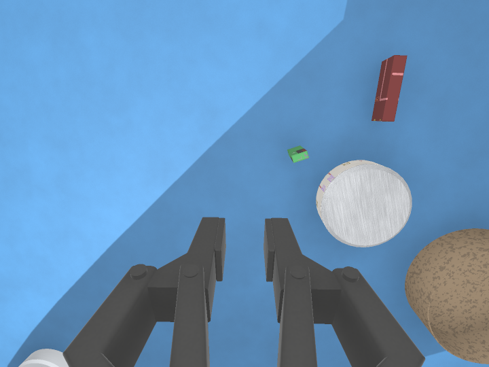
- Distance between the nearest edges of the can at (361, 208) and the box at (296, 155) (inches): 1.4 inches
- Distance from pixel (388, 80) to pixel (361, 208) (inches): 4.7 inches
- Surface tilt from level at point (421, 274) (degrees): 90 degrees
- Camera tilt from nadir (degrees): 15 degrees
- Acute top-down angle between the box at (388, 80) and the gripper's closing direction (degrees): 87 degrees
